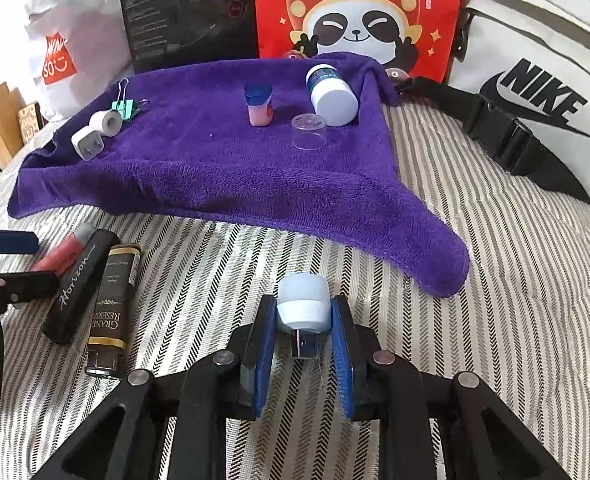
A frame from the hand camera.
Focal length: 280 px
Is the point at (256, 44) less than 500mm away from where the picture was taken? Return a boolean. True
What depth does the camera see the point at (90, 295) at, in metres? Roughly 0.130m
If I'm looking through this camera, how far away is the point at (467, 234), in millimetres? Roughly 150mm
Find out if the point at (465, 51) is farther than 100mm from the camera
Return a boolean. True
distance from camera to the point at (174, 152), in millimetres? Roughly 208mm
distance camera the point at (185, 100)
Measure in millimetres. Roughly 275mm
